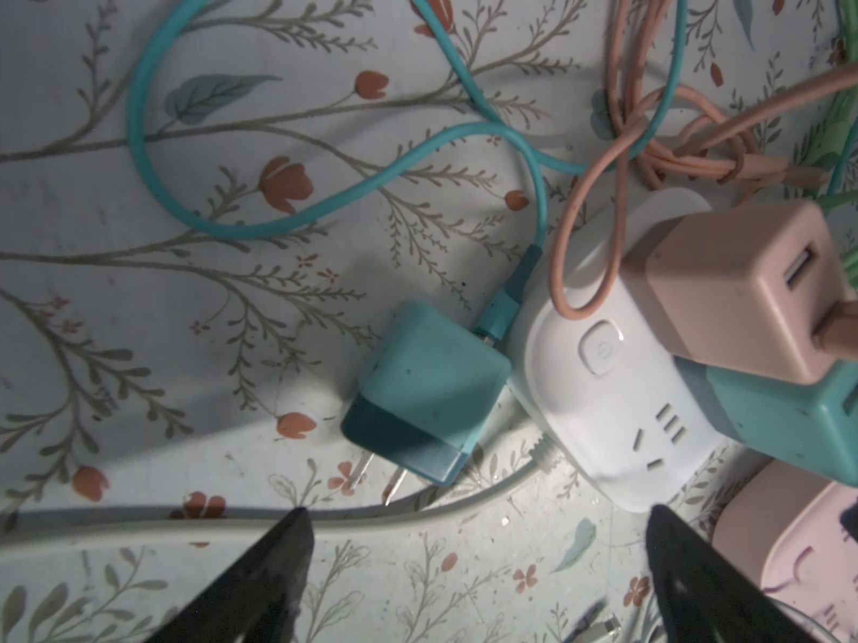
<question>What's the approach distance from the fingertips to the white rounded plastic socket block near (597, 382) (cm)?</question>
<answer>4.1 cm</answer>
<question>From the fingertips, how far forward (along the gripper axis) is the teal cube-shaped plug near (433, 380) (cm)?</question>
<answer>3.0 cm</answer>
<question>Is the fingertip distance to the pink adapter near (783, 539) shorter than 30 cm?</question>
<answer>yep</answer>
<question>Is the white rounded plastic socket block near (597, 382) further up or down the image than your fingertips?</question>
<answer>up</answer>
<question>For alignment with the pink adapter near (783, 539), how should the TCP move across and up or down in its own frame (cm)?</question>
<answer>right by 14.7 cm / down by 7.6 cm</answer>
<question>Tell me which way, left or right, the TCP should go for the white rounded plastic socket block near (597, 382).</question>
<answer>right</answer>
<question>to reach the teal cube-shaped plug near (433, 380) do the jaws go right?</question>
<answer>nope</answer>
